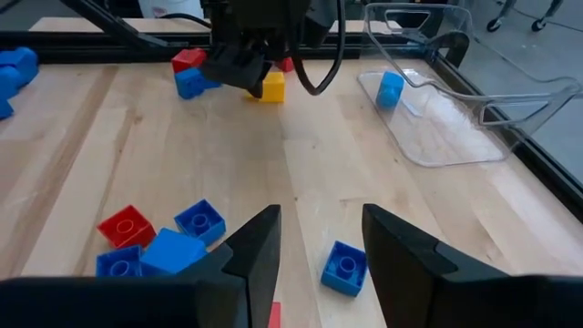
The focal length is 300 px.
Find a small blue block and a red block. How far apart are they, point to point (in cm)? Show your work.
Small blue block: at (344, 270), depth ≈ 23.5 cm
Red block: at (126, 229), depth ≈ 25.5 cm
Offset in the image plane ≈ 18.9 cm
Depth offset = 25.5 - 23.5 = 2.0 cm
Straight-line distance = √(offset in the image plane² + depth offset²) = √(18.9² + 2.0²) = 19.0 cm
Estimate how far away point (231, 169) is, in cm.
33.2
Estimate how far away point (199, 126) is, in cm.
38.1
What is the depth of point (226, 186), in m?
0.314
